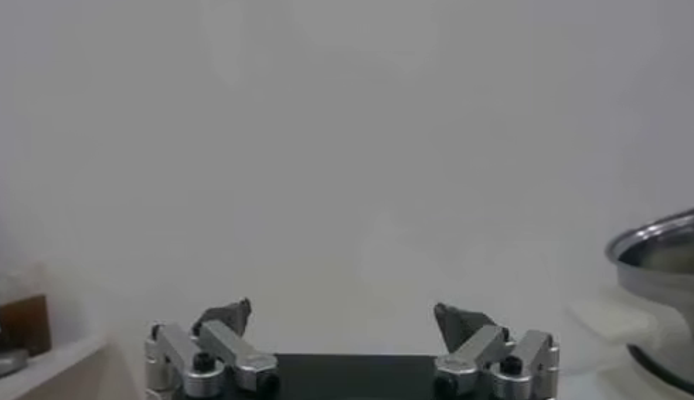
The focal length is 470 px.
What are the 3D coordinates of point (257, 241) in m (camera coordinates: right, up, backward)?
(-0.130, -0.060, -0.665)

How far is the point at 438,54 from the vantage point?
639mm

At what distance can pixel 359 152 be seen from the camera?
651mm

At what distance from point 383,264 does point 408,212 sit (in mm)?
82

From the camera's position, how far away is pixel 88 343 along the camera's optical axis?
25.77 inches

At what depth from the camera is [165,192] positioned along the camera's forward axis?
66.6 cm

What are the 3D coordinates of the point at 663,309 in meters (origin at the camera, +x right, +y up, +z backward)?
(0.192, -0.067, -0.290)

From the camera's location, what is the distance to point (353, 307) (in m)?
0.67

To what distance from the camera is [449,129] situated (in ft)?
2.11

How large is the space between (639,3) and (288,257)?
1.913ft

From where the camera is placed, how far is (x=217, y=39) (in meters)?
0.65

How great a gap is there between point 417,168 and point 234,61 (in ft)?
0.97

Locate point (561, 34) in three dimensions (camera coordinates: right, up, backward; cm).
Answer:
(28.7, 22.1, -63.1)

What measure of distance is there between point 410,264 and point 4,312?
56.3 cm

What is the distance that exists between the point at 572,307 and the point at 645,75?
433 millimetres

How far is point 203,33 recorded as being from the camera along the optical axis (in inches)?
25.60

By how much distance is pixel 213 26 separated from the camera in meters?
0.65

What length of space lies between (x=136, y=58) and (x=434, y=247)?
503 mm
